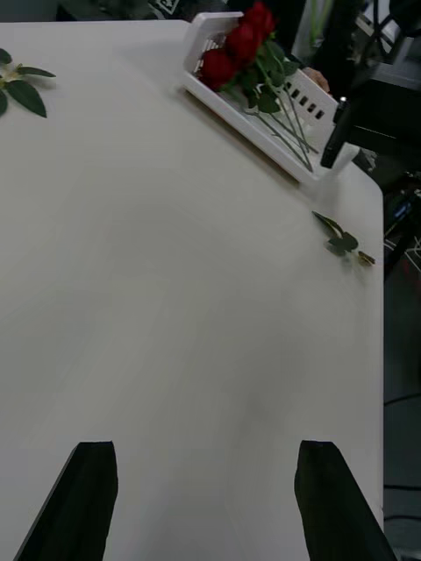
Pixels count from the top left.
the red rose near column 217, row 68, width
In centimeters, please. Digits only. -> 6.2
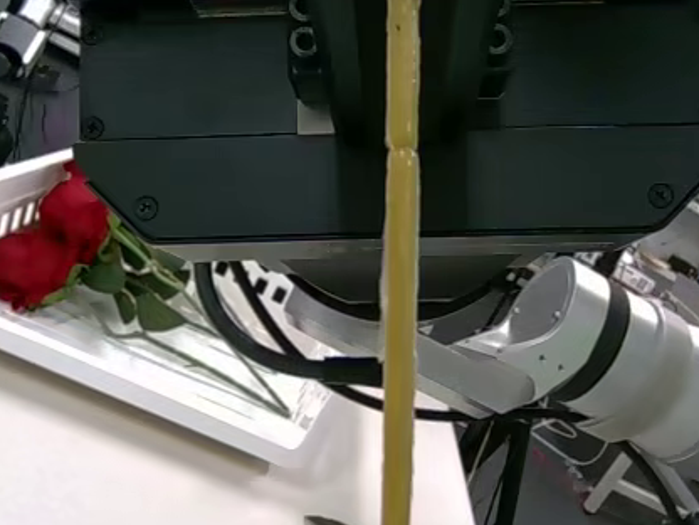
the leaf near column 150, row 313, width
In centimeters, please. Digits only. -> 3.0
